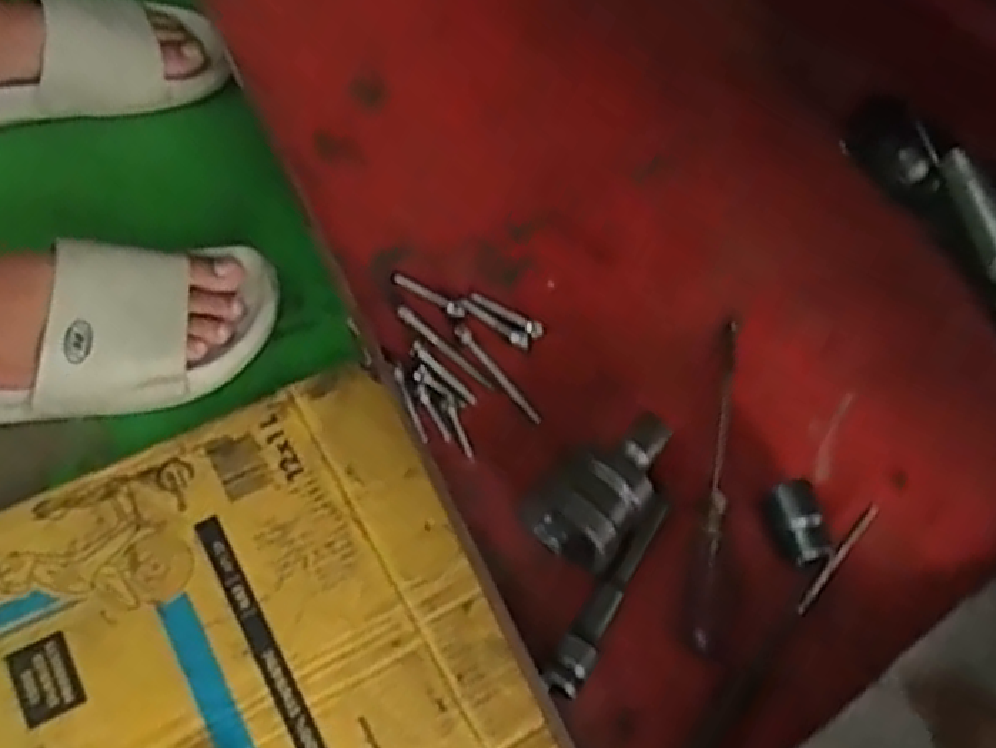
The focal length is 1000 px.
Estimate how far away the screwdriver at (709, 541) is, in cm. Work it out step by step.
Edge pixels: (724, 324), (709, 654)
Actual size across the view ≈ 17.4 cm
Apparent size = sqrt((724 - 709)^2 + (654 - 324)^2) = 330 px
Distance from the camera = focal length * actual size / apparent size = 1000 * 17.4 / 330 = 52.7 cm
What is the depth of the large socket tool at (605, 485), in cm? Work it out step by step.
Edge pixels: (649, 412), (555, 555)
Actual size across the view ≈ 8.6 cm
Apparent size = sqrt((649 - 555)^2 + (555 - 412)^2) = 171 px
Distance from the camera = focal length * actual size / apparent size = 1000 * 8.6 / 171 = 50.3 cm
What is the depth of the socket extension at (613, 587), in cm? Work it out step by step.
Edge pixels: (662, 497), (556, 692)
Actual size across the view ≈ 10.8 cm
Apparent size = sqrt((662 - 556)^2 + (692 - 497)^2) = 222 px
Distance from the camera = focal length * actual size / apparent size = 1000 * 10.8 / 222 = 48.6 cm
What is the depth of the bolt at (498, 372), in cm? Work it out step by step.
Edge pixels: (456, 325), (537, 424)
Actual size across the view ≈ 7.1 cm
Apparent size = sqrt((537 - 456)^2 + (424 - 325)^2) = 128 px
Distance from the camera = focal length * actual size / apparent size = 1000 * 7.1 / 128 = 55.5 cm
